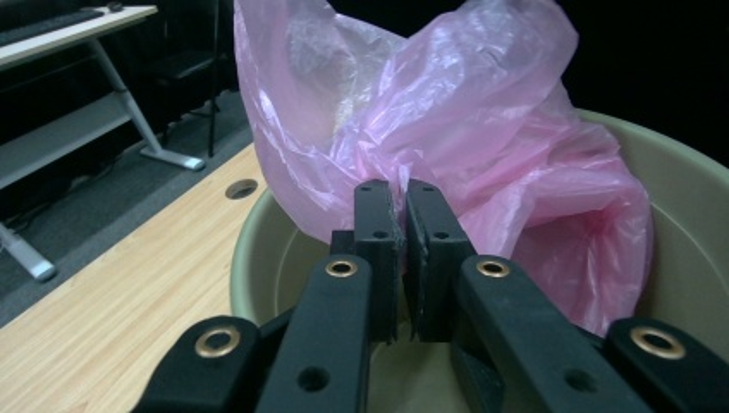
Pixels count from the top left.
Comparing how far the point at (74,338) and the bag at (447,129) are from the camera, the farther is the point at (74,338).
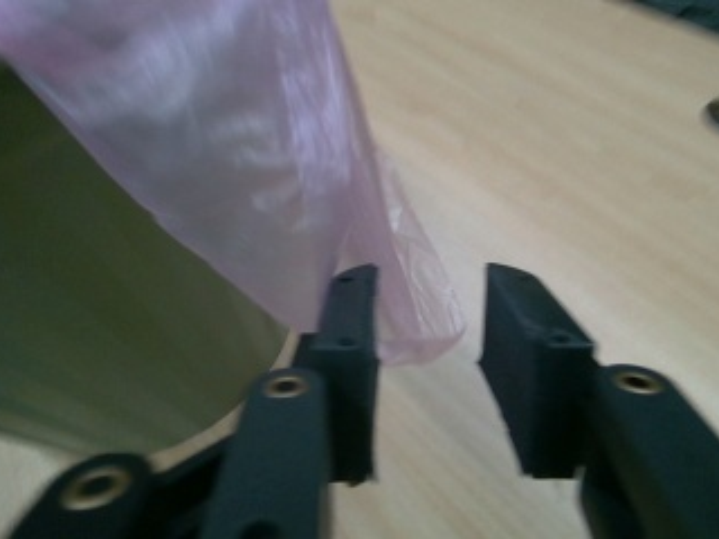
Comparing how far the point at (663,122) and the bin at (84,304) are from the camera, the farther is the point at (663,122).
